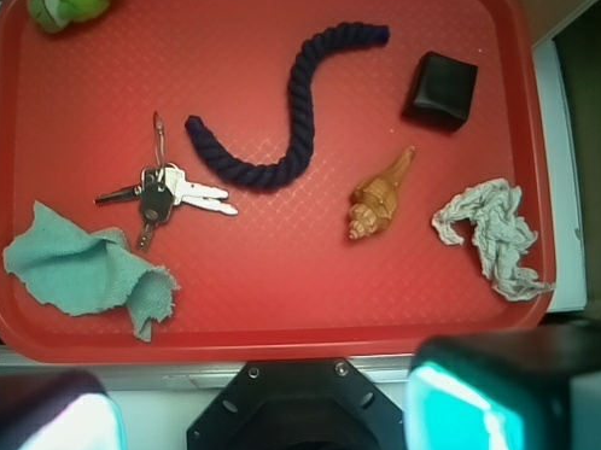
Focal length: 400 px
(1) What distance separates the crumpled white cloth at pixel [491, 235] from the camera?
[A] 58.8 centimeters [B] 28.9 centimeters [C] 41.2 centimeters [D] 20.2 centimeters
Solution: B
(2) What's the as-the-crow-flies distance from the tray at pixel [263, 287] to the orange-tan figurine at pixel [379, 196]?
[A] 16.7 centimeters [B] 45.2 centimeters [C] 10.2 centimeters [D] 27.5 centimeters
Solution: C
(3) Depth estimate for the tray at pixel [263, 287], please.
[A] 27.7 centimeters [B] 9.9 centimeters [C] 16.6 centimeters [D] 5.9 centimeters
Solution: A
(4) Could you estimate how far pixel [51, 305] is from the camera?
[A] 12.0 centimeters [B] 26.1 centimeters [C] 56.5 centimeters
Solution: B
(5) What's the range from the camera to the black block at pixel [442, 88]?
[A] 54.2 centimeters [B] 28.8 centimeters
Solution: B
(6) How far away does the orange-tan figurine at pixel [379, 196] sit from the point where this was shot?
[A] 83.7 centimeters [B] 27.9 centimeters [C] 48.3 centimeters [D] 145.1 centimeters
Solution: B
